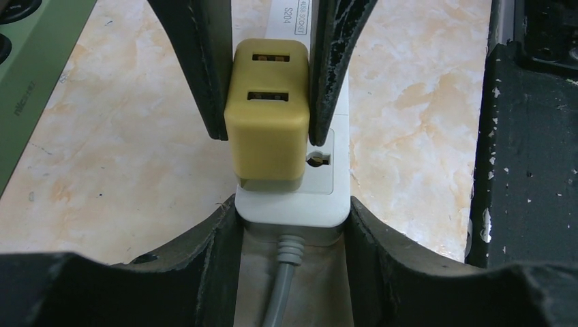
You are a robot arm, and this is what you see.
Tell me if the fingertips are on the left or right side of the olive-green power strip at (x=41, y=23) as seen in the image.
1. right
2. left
1
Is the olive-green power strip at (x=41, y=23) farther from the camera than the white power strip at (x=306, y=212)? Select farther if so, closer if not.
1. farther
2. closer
1
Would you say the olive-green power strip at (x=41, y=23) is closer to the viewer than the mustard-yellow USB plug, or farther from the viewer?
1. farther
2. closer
1
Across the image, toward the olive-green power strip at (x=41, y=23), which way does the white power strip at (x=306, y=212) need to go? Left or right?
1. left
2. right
1
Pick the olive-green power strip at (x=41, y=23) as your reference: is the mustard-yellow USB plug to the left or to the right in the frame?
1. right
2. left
1
